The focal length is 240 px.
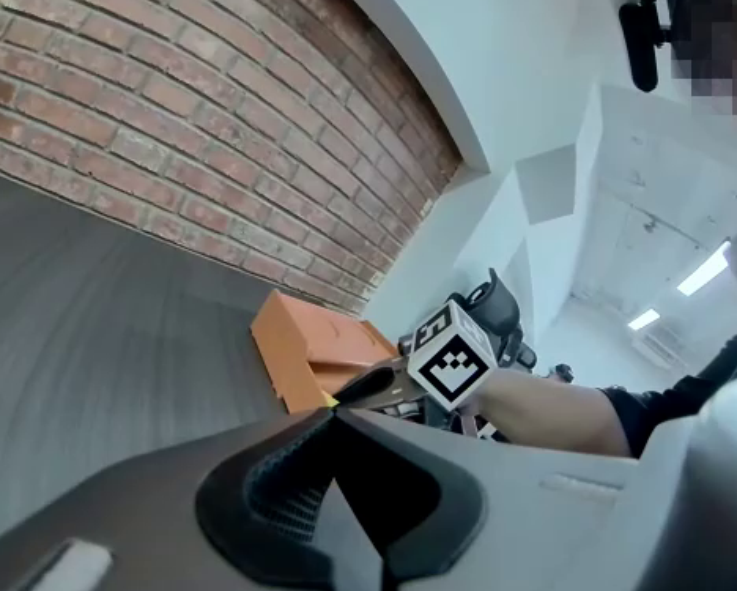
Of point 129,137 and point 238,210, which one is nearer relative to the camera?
point 129,137

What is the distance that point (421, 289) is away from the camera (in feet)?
2.473

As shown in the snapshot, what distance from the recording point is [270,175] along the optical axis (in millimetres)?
457

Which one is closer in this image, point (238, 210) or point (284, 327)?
point (284, 327)

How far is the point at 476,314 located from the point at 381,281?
0.330 meters

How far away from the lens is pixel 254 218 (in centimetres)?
48.3

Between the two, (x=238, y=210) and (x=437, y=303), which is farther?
(x=437, y=303)

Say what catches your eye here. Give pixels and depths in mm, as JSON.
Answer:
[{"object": "box", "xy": [314, 356], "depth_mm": 268}]

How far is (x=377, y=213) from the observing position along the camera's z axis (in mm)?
688

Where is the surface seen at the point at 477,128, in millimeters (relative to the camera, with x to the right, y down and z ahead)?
(319, -459, 575)

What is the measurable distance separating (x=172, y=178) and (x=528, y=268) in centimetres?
171.4

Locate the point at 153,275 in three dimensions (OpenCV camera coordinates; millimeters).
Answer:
(-324, -33, 275)

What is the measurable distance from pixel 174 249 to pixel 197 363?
0.306m

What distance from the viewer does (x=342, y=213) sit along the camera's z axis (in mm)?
618

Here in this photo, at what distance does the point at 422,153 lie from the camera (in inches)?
26.48

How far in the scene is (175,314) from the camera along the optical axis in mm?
250

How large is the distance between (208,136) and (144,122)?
12.7 cm

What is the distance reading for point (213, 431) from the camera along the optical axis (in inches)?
6.60
